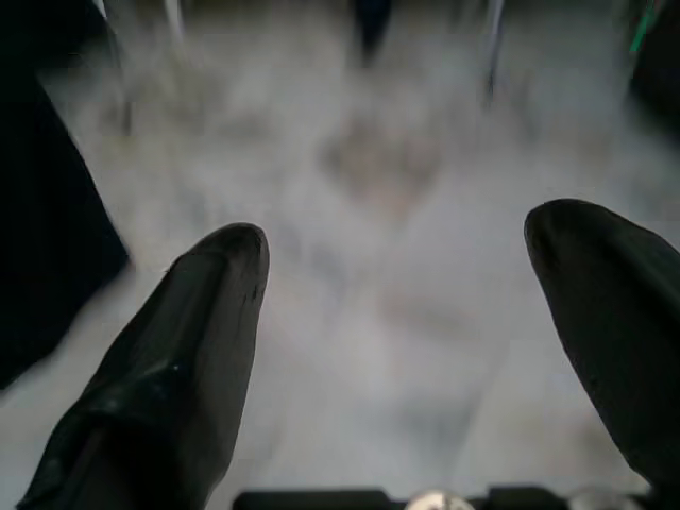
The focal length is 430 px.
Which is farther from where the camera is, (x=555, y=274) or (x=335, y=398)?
(x=335, y=398)

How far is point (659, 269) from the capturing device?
0.213ft

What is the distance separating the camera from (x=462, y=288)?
0.89 metres

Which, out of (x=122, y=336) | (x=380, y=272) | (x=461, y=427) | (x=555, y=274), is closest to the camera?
(x=122, y=336)

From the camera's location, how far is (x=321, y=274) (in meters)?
0.90

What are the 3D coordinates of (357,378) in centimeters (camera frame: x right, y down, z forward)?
(2.9, 24.0, 79.5)

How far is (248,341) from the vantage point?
82 mm

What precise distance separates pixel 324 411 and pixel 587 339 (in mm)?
745

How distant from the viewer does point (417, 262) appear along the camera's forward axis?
3.011ft

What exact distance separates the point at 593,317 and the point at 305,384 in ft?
2.49

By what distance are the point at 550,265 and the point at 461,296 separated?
81.6 cm

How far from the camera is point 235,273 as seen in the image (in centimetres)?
7.4

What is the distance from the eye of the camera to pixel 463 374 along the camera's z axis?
80.0 centimetres

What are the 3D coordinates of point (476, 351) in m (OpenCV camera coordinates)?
(0.257, 0.196, 0.820)

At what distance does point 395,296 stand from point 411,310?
42 millimetres

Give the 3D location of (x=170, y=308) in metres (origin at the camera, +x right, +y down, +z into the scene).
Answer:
(-0.025, 0.009, 0.062)

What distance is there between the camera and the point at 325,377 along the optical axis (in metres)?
0.79

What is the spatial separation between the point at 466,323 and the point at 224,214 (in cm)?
57.6

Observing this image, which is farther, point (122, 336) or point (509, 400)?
point (509, 400)

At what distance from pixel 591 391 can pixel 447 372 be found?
0.76m

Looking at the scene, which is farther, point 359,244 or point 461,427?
point 359,244

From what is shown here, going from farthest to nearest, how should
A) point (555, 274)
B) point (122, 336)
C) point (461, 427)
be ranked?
point (461, 427) > point (555, 274) > point (122, 336)

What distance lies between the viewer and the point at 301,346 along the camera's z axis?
81.9 centimetres
